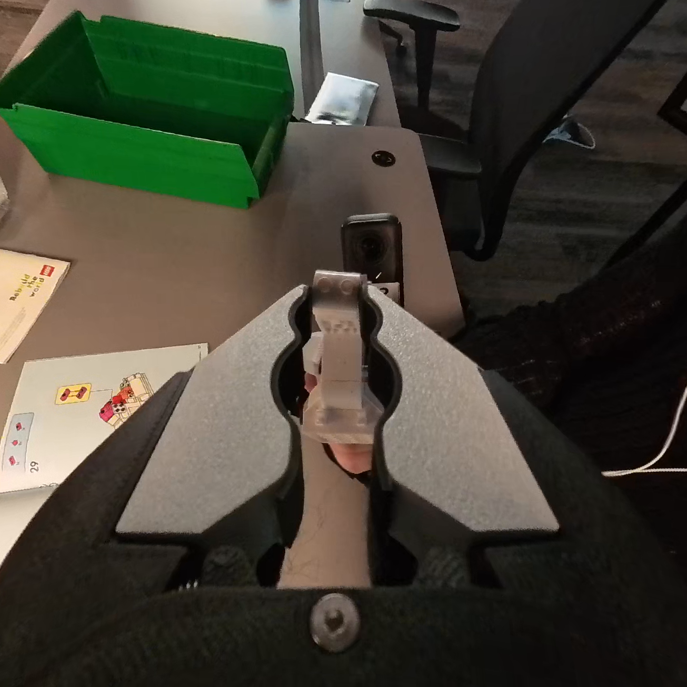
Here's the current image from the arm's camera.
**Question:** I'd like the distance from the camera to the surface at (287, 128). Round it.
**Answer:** 63 centimetres.

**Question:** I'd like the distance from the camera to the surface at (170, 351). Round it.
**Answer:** 43 centimetres.

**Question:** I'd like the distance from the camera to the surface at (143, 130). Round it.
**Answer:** 44 centimetres.

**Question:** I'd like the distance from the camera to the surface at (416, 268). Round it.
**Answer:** 52 centimetres.

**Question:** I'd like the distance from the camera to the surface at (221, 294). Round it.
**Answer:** 47 centimetres.

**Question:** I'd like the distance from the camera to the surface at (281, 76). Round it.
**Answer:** 57 centimetres.

